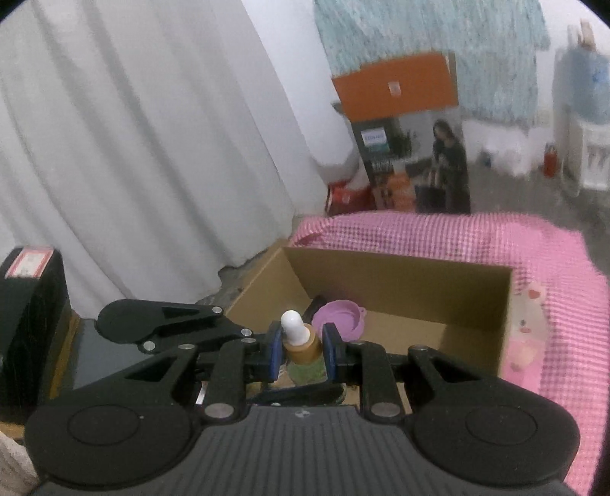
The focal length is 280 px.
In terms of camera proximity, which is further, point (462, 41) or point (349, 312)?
point (462, 41)

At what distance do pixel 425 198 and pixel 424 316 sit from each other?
0.907 meters

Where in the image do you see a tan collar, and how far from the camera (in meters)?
[301,343], 0.126 meters

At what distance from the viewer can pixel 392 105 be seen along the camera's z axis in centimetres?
87.8

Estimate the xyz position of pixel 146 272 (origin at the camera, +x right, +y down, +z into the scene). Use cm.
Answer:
(-68.1, 4.9, 110.1)

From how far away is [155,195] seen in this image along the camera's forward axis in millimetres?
1081

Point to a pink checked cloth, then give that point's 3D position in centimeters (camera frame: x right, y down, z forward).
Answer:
[439, 237], at (21.6, -3.8, 42.0)

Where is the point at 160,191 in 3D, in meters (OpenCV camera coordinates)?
(-0.618, -0.298, 1.094)

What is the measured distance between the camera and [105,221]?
0.925 meters

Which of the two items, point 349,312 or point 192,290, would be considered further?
point 192,290

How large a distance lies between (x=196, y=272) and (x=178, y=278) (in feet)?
0.326

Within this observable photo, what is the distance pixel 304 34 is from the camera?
1227 millimetres

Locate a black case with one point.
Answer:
(31, 324)

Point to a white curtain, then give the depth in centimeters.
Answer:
(153,134), 99.6 centimeters

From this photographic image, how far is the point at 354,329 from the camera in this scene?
36.2 cm

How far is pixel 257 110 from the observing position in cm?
130.3

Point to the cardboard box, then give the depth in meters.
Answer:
(400, 282), 0.316 meters

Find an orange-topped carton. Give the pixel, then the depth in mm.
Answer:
[397,86], 814 mm

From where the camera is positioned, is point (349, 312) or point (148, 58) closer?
point (349, 312)

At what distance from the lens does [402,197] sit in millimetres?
1154

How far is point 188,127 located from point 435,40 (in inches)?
52.52

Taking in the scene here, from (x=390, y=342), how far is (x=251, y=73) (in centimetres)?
135.0

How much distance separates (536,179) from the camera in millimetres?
1097
